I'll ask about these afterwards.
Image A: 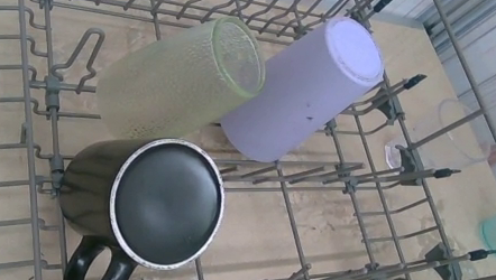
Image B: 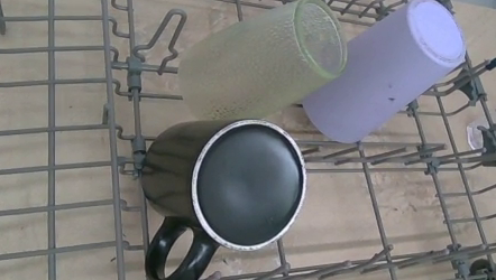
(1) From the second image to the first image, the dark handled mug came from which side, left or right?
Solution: right
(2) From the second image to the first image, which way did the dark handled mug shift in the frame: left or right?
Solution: left
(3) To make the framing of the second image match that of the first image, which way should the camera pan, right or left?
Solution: right
